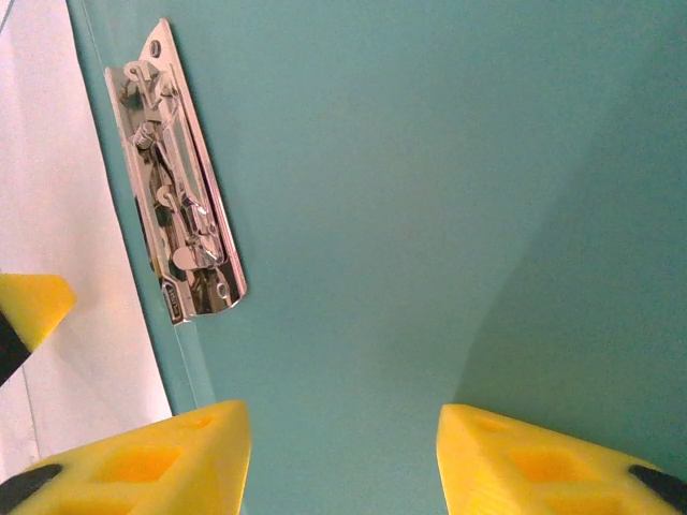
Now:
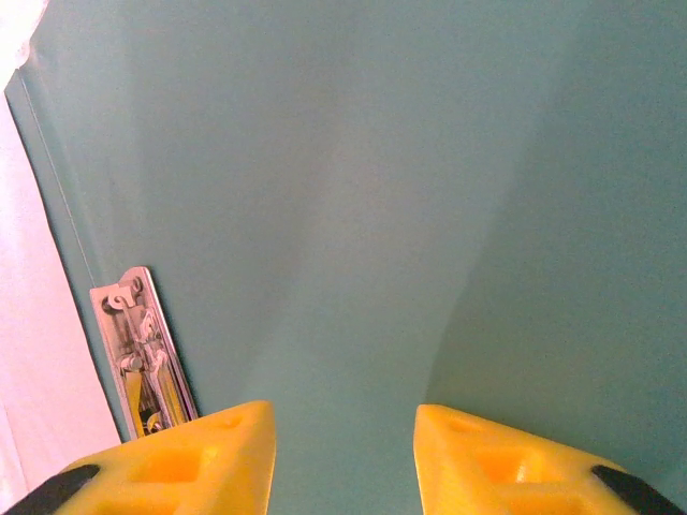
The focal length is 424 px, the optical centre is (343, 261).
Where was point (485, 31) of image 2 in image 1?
out of view
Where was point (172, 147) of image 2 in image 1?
out of view
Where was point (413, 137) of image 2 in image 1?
out of view
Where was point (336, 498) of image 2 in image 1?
[269, 282]
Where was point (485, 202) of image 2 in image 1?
out of view
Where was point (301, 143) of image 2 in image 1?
out of view
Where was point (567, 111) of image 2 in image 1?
out of view
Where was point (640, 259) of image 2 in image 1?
out of view
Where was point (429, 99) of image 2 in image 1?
out of view
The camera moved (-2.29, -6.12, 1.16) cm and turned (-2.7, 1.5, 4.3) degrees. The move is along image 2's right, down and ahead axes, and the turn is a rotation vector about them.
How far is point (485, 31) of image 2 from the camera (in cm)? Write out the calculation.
In image 1: out of view, so can't triangulate
Depth by eye ≈ 6.9 cm
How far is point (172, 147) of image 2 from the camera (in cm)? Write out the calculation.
In image 1: out of view, so can't triangulate
Depth by eye ≈ 12.7 cm
